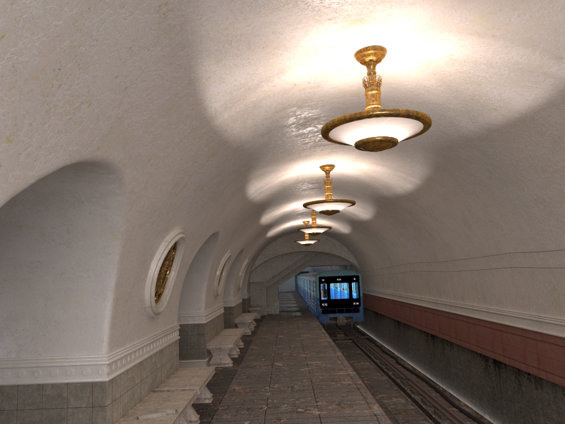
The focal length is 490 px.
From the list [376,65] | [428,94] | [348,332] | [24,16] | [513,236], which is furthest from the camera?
[348,332]

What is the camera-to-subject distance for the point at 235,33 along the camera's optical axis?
11.7 ft

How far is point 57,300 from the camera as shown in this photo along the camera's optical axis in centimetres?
497

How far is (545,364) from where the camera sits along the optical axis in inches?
282

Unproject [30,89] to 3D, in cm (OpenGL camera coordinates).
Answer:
(-127, 62, -246)

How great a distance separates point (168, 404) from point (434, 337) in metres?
9.00

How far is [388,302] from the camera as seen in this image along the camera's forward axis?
18.1m

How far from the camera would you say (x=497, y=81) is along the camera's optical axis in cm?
478

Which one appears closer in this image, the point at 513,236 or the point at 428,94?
the point at 428,94

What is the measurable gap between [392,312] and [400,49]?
46.6 feet

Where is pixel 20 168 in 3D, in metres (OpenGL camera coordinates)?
(-1.47, 0.24, -2.74)

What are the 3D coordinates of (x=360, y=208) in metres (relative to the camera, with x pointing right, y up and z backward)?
(2.20, 0.09, -13.77)

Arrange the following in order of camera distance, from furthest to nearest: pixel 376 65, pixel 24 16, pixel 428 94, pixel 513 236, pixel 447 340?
pixel 447 340
pixel 513 236
pixel 428 94
pixel 376 65
pixel 24 16

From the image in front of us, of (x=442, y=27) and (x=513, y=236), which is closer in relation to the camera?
(x=442, y=27)

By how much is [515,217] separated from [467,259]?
107 inches

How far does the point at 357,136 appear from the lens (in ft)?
14.3

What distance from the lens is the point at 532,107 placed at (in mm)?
4897

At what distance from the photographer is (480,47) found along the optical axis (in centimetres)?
433

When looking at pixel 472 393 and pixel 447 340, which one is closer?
pixel 472 393

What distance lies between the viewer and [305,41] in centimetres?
416

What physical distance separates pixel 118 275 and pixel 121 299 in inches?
14.5

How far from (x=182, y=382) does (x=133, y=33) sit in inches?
213

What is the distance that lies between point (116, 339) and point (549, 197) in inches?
210
